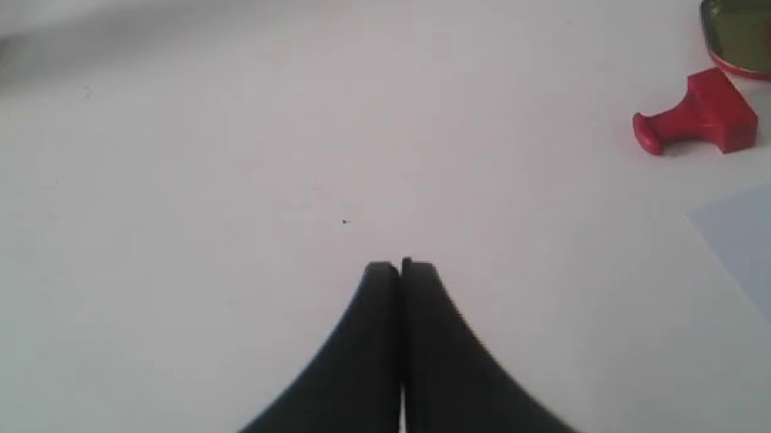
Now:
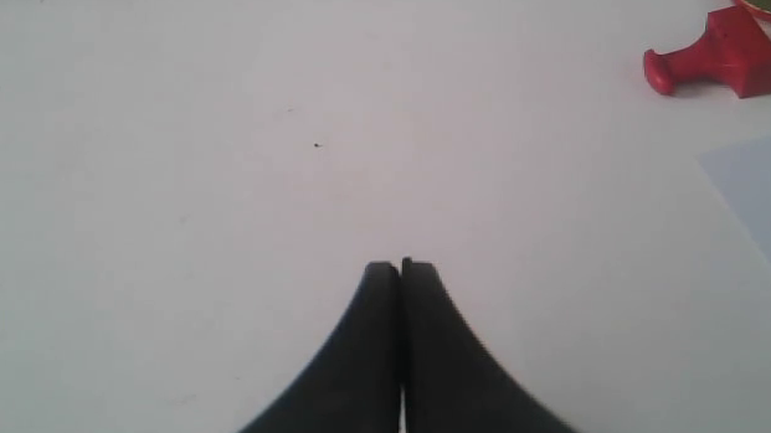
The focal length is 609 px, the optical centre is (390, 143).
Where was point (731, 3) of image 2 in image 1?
[710, 63]
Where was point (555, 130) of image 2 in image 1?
[556, 195]
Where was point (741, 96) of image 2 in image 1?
[725, 151]
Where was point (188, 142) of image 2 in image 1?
[227, 226]
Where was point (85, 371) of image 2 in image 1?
out of view
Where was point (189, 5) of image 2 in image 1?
[218, 94]
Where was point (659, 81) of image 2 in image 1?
[648, 142]
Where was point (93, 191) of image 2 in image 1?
[147, 279]
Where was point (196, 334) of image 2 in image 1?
[248, 408]
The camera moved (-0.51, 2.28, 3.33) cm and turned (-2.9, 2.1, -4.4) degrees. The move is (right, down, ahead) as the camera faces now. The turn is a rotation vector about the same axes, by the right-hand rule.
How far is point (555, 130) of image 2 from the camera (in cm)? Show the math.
In image 1: (556, 195)
Lens distortion: small
Without the rotation = (556, 195) rotated by (2.9, -2.1, 4.4) degrees = (528, 175)
Shift in y = 175 - 130 = 45 px
Pixels from centre = 175 - 143 = 32 px
Depth = (focal length * move down - pixels from centre * move ahead) / shift = (609 * 2.28 - 32 * 3.33) / 45 = (1388.52 - 106.56) / 45 = 1281.96 / 45 = 28.5 cm
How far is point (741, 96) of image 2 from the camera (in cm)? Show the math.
In image 1: (725, 151)
Lens distortion: small
Without the rotation = (725, 151) rotated by (2.9, -2.1, 4.4) degrees = (696, 145)
Shift in y = 145 - 96 = 49 px
Pixels from centre = 145 - 143 = 2 px
Depth = (focal length * move down - pixels from centre * move ahead) / shift = (609 * 2.28 - 2 * 3.33) / 49 = (1388.52 - 6.66) / 49 = 1381.86 / 49 = 28.2 cm
